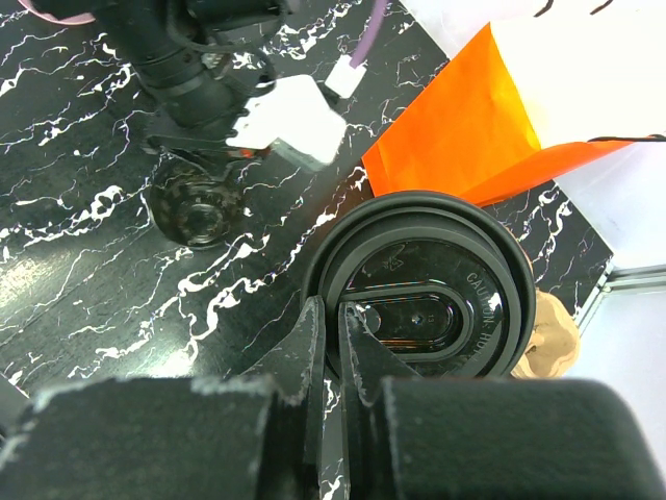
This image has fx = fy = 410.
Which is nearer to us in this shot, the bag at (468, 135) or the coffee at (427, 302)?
the coffee
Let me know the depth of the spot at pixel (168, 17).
23.3 cm
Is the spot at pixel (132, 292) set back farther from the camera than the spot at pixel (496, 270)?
yes
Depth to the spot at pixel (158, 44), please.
24.0 cm
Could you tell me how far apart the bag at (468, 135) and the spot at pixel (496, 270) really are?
25.8 cm
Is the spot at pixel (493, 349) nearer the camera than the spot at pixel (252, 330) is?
yes
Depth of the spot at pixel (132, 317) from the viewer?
43.6 cm
